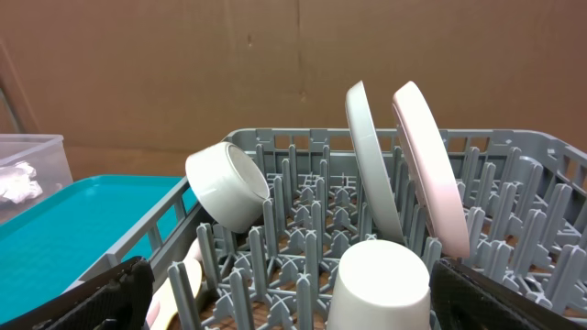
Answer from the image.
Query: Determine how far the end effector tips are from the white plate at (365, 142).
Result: Around 18.6 cm
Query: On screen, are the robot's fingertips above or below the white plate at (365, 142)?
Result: Below
